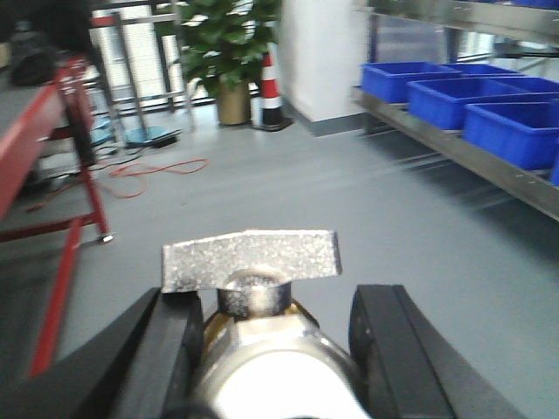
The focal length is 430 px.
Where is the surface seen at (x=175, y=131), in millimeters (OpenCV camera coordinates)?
(-697, -440, 3210)

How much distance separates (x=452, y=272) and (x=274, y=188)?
40.92 inches

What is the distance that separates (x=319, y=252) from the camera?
5.02 inches

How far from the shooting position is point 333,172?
2483 millimetres

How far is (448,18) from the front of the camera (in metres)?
1.877

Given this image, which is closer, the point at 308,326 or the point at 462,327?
the point at 308,326

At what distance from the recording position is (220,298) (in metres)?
0.112

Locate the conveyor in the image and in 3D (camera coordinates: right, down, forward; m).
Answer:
[26,148], at (-0.626, -0.107, 1.118)

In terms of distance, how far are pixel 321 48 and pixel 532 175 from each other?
1579 millimetres

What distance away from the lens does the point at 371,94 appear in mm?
2559

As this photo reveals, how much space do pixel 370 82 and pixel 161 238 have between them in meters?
1.502

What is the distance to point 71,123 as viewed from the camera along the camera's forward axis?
1722mm

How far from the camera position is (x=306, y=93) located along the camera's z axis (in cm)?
299.3

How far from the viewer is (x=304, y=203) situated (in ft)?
7.247

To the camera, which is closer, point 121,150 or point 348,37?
point 348,37

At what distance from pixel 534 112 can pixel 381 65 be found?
97.8 cm

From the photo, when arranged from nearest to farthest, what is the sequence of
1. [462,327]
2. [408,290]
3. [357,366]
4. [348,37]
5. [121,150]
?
[357,366] → [462,327] → [408,290] → [348,37] → [121,150]

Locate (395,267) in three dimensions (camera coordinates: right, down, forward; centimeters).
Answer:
(50.2, 30.9, 172.5)
